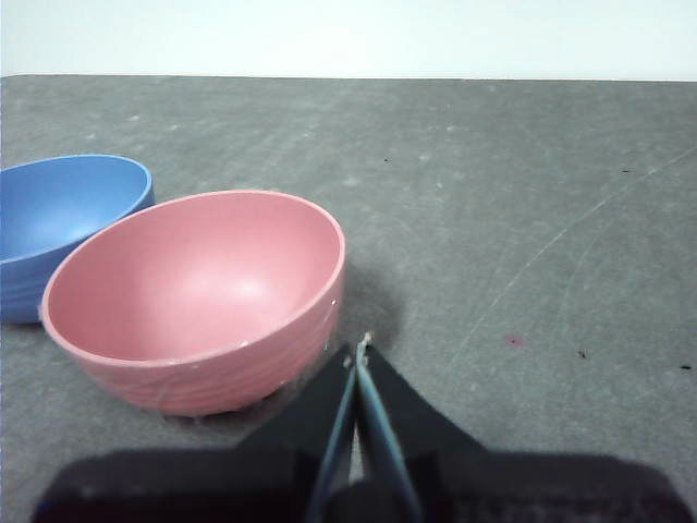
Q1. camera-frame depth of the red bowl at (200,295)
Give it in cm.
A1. Depth: 31.7 centimetres.

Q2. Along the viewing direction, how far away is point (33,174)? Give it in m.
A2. Roughly 0.373 metres.

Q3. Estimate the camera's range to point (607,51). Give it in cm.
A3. Depth: 66.0 centimetres.

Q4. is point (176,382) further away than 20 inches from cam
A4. No

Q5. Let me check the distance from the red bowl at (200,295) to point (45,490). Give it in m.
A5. 0.130 metres

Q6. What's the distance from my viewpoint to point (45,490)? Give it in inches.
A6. Around 9.2 inches.

